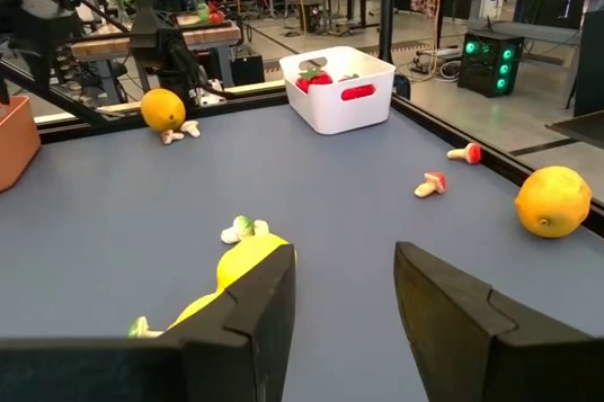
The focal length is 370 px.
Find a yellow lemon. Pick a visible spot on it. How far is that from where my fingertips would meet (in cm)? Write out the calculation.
Where the fingertips would meet: at (342, 260), depth ≈ 10.9 cm
Yellow lemon: at (161, 107), depth ≈ 57.4 cm
Ahead = object depth - fingertip depth = 57.4 - 10.9 = 46.5 cm
Right of the fingertips ≈ -23.8 cm
Down from the fingertips ≈ -16.1 cm
Total distance = √(ahead² + right² + down²) = √(46.5² + (-23.8)² + (-16.1)²) = 54.7 cm
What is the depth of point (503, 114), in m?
2.928
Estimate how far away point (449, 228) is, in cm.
35.3
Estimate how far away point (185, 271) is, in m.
0.326
